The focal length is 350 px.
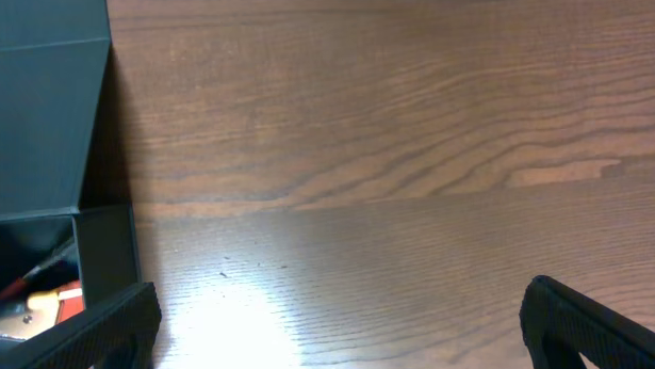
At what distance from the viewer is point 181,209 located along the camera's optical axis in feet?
1.141

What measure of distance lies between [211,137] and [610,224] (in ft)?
1.389

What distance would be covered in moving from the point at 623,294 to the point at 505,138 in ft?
0.685

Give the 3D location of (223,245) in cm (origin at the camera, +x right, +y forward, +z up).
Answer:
(-10.7, 35.1, -6.3)

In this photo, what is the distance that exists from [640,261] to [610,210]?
63 mm

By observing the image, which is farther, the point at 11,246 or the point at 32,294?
the point at 11,246

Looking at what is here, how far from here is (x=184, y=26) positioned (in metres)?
0.341

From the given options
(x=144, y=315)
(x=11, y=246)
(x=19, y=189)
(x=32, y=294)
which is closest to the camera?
(x=144, y=315)

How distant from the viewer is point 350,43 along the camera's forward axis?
0.348 metres

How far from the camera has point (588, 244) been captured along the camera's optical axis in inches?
14.37

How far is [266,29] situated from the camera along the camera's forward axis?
13.55 inches

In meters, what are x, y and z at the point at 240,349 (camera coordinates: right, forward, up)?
(-0.091, 0.355, -0.171)

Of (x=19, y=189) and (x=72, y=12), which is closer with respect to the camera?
(x=19, y=189)

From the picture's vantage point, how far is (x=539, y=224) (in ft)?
1.188

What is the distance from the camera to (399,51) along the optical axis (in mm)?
350

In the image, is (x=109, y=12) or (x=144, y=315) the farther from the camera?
(x=109, y=12)

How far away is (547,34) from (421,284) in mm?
287

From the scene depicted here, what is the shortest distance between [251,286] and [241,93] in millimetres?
197

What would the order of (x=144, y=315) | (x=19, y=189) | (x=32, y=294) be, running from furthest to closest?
(x=32, y=294)
(x=19, y=189)
(x=144, y=315)

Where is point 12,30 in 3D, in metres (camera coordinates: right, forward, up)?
(-0.314, 0.334, 0.153)

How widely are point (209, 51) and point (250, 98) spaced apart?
6.3 centimetres

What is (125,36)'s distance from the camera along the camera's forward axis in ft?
1.112

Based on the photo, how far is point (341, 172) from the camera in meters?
0.352
